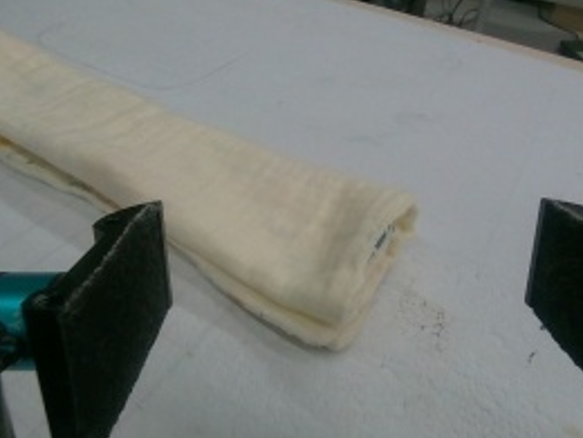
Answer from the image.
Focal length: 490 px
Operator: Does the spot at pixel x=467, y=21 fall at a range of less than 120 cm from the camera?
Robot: No
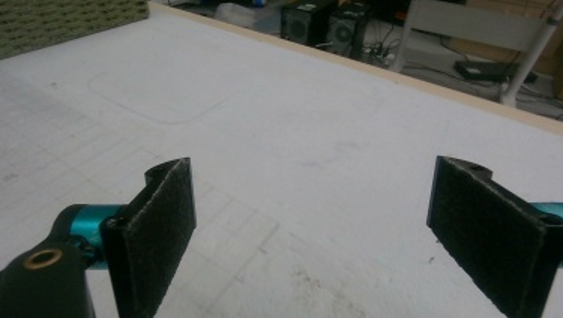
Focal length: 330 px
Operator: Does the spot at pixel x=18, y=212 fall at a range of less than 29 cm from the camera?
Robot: Yes
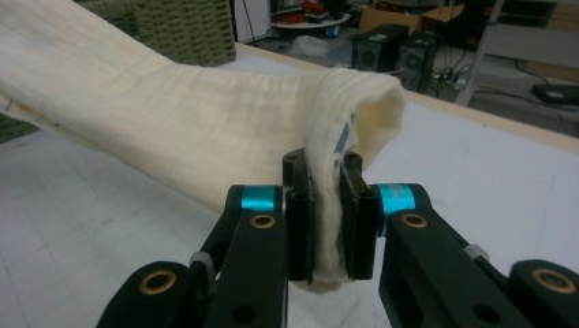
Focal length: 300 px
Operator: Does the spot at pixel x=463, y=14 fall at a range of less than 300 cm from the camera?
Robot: Yes
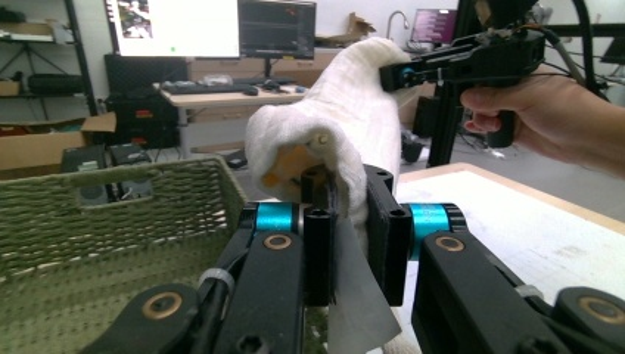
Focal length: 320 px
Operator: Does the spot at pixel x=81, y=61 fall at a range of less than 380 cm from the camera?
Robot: Yes
